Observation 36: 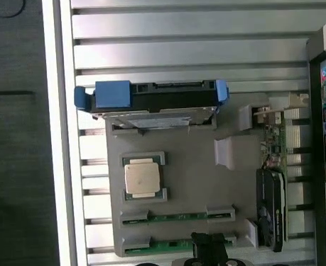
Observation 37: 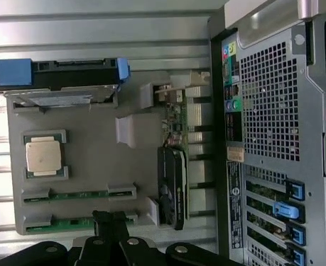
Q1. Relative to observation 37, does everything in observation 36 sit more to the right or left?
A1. right

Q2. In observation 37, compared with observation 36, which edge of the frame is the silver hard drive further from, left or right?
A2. right

